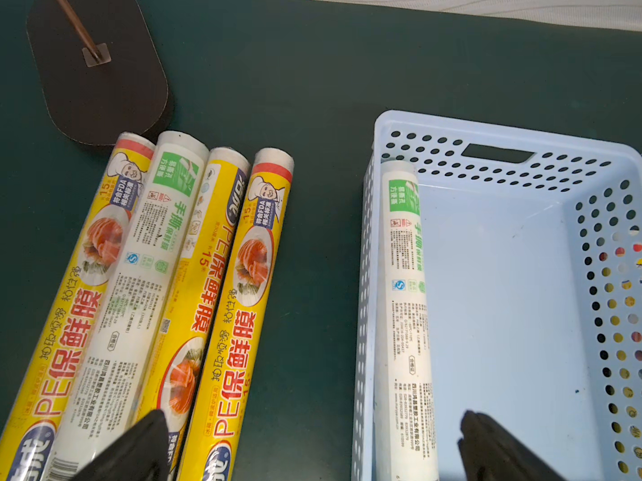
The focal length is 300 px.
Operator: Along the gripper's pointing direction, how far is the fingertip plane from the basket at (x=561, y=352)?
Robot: 16.6 centimetres
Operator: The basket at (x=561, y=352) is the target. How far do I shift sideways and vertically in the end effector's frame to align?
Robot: 24.1 centimetres to the right and 12.4 centimetres down
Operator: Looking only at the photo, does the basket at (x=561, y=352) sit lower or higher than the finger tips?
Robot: higher
